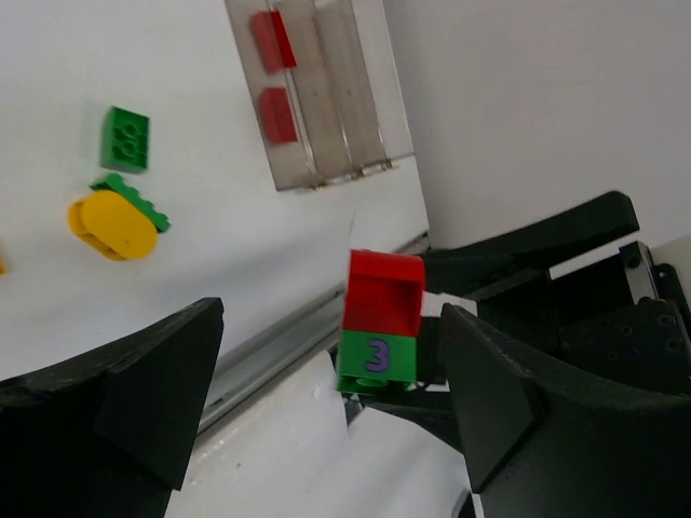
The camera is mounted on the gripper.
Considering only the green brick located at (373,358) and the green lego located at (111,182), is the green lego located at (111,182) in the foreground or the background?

the background

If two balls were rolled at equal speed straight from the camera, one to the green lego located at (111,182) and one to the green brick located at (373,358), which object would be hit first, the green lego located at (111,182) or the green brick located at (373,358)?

the green brick

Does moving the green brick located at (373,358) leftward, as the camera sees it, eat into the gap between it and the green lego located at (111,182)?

yes

